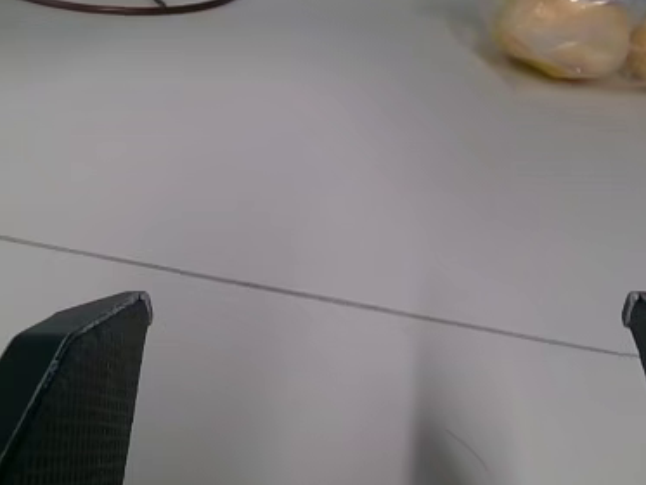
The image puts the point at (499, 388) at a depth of 7.1 inches.
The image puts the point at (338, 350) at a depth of 7.2 inches.
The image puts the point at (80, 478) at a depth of 2.8 inches.
